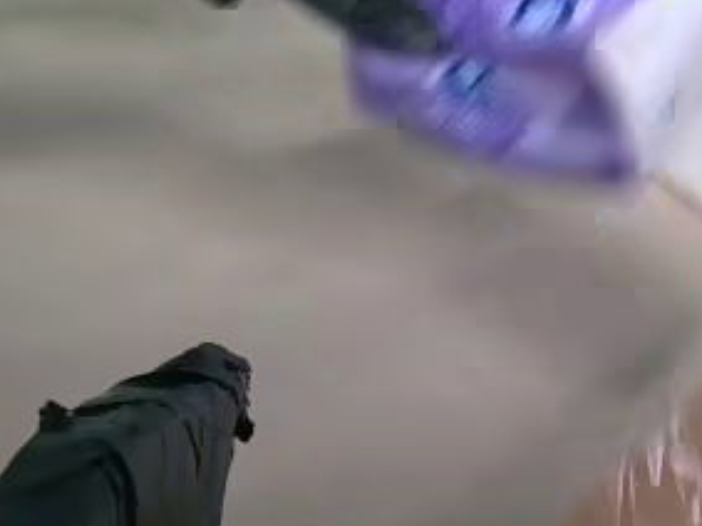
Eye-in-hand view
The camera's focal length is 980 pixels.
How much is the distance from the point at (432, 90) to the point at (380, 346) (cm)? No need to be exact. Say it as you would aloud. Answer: eight centimetres
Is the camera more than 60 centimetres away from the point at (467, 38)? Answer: no
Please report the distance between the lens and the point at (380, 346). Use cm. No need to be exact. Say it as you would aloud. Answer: thirty-two centimetres
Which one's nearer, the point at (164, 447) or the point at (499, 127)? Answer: the point at (164, 447)
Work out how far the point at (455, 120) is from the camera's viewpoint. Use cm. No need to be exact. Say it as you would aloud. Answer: thirty-one centimetres
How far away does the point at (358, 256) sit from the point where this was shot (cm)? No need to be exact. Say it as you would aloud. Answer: thirty-five centimetres
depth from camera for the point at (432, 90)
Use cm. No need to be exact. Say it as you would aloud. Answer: thirty-one centimetres
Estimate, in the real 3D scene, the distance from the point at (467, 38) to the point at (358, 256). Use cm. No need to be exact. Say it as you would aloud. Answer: nine centimetres
